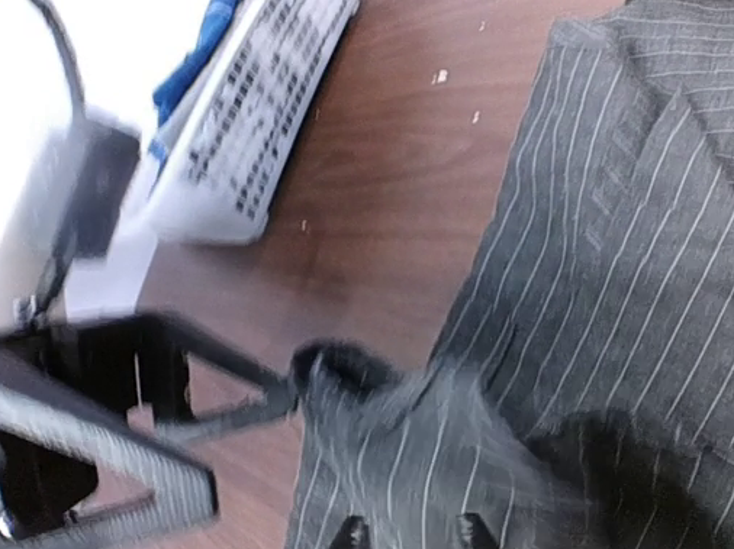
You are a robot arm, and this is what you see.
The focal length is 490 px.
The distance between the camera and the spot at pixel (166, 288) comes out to 479mm.
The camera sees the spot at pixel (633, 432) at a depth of 141mm.
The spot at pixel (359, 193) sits 323mm from the camera.
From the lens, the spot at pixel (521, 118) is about 254mm away.
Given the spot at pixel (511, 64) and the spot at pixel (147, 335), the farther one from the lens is the spot at pixel (511, 64).
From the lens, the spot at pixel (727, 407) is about 121mm away.
